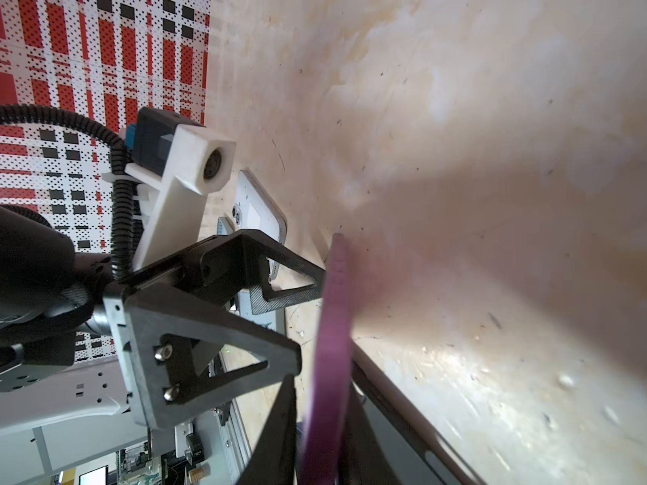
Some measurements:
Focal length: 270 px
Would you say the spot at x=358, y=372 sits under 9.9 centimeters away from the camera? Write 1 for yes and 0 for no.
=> 0
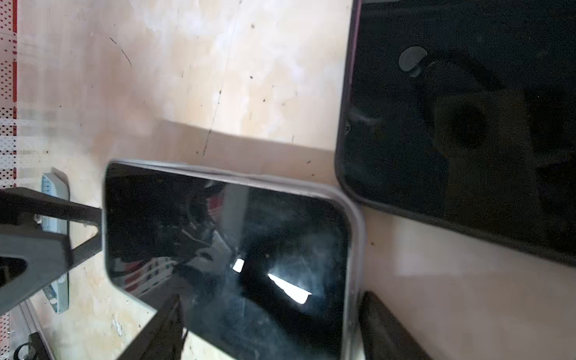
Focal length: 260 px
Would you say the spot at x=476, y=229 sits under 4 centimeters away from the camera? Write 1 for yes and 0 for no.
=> 0
